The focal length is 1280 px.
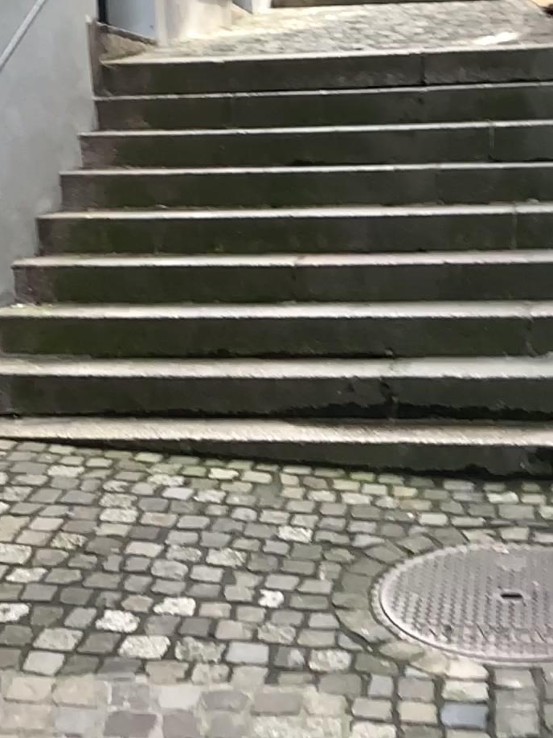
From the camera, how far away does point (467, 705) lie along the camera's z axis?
109 inches

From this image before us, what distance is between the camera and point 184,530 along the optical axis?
3677 mm

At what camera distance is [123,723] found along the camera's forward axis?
2.73 m

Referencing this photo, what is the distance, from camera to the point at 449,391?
176 inches

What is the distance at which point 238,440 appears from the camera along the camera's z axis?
4.26 metres

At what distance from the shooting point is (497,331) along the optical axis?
186 inches

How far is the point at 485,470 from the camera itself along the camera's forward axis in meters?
4.14

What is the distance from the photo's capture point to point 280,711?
109 inches
